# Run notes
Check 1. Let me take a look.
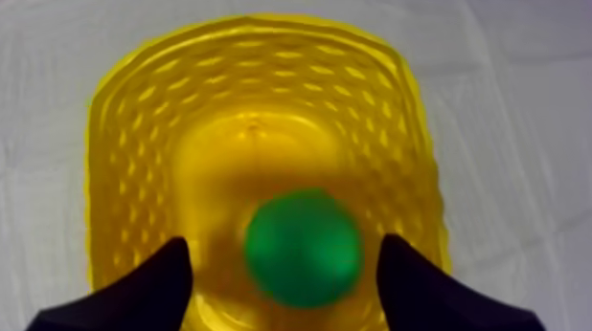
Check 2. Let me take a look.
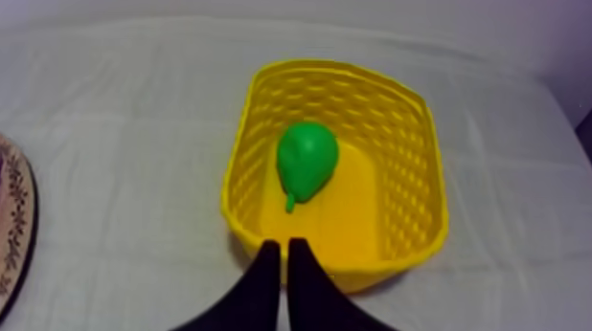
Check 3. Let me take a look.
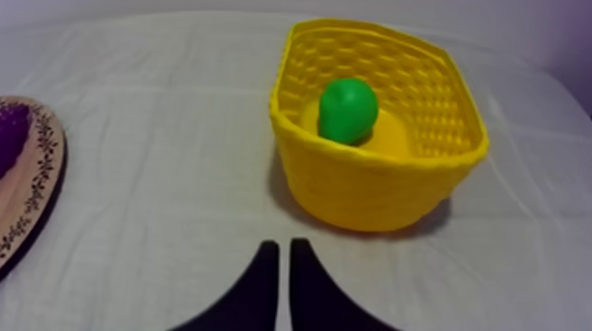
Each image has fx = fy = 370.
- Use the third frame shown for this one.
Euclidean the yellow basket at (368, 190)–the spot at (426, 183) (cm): 4.3
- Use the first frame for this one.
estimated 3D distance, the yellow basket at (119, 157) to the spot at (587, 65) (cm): 48.9
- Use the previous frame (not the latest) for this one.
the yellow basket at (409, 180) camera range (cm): 35.7
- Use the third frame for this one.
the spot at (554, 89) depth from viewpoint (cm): 60.2
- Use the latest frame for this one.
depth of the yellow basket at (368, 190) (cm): 26.4
